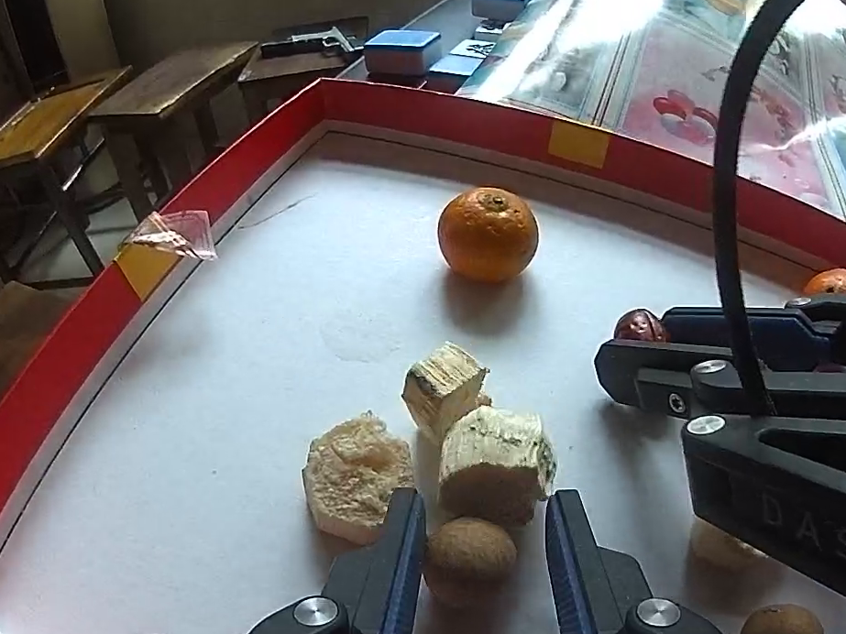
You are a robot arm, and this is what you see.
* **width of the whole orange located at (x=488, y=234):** 3.3cm
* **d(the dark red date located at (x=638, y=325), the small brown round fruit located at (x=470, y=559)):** 9.0cm
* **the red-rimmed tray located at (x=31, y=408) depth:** 13.2cm
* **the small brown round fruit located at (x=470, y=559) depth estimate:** 11.3cm
